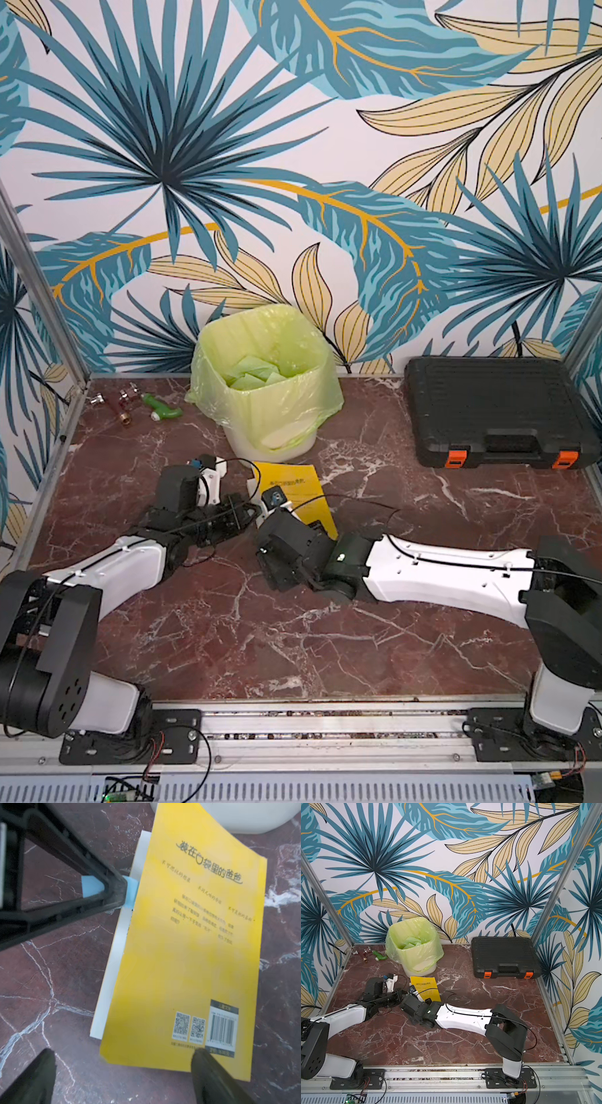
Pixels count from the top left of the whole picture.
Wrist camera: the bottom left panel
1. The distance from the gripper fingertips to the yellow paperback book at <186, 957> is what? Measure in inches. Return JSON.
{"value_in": 3.4}
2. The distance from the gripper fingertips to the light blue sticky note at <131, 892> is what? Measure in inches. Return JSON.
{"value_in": 3.7}
